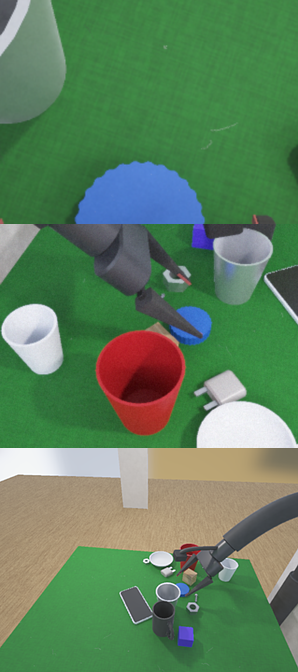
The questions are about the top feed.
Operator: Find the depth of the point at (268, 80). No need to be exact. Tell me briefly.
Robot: Looks like 18 centimeters.
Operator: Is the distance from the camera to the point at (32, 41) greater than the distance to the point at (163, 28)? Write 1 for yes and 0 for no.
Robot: 0
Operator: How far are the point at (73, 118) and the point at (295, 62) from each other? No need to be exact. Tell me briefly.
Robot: Around 12 centimeters, point to point.
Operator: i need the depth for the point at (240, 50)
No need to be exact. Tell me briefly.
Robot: Roughly 18 centimeters from the viewpoint.
